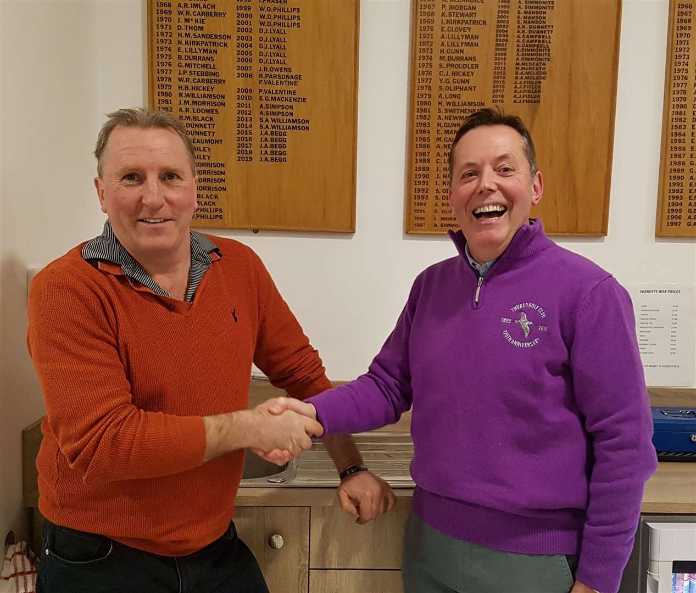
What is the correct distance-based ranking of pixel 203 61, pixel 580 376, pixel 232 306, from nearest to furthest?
1. pixel 580 376
2. pixel 232 306
3. pixel 203 61

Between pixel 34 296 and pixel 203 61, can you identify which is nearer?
pixel 34 296

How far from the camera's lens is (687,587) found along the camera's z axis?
1.31m

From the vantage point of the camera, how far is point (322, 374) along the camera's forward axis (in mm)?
1419

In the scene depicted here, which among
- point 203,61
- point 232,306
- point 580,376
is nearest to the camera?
point 580,376

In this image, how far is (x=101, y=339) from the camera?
1022 millimetres

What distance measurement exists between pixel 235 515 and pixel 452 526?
56 centimetres

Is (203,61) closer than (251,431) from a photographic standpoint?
No

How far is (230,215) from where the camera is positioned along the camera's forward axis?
1814mm

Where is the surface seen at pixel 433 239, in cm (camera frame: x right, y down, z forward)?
(30, -20, 187)

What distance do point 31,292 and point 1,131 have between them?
50 cm

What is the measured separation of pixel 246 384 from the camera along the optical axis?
1228 millimetres

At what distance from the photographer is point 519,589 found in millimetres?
1021

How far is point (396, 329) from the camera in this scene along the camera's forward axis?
1.30m

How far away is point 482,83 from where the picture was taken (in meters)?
1.79

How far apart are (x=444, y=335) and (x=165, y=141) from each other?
718 mm

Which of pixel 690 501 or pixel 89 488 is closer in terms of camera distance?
pixel 89 488

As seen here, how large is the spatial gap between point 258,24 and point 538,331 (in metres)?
1.39

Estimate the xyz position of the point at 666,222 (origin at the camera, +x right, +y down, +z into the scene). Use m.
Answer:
(1.12, -0.26, 1.86)

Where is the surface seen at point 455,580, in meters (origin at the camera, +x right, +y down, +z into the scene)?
(0.22, 0.57, 1.06)

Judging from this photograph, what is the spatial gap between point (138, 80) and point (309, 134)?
2.00 ft

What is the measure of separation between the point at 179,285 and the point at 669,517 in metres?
1.31

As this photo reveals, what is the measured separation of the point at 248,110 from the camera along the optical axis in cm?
178
